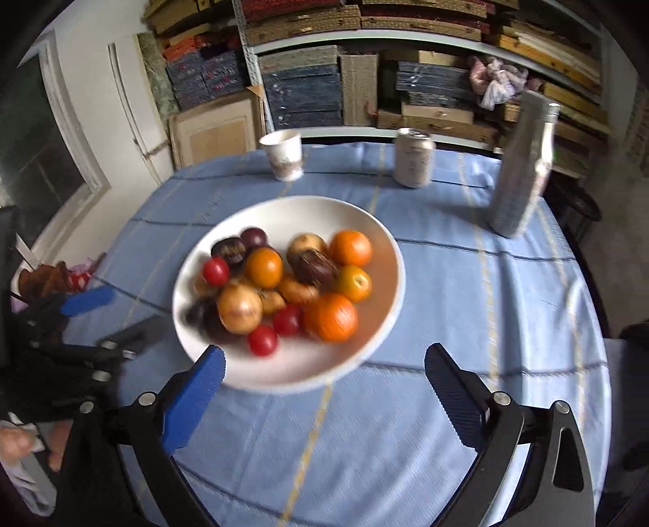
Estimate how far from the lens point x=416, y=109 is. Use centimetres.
The camera is 92.2 centimetres from point x=416, y=109.

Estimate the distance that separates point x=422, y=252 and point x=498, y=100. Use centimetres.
Best guess: 101.8 centimetres.

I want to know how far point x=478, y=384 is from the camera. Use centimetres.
About 7.3 centimetres.

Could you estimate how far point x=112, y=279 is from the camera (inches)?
Depth: 13.3 inches.

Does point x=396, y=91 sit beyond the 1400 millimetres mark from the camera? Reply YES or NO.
NO.

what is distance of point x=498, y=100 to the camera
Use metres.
Approximately 0.671 metres.

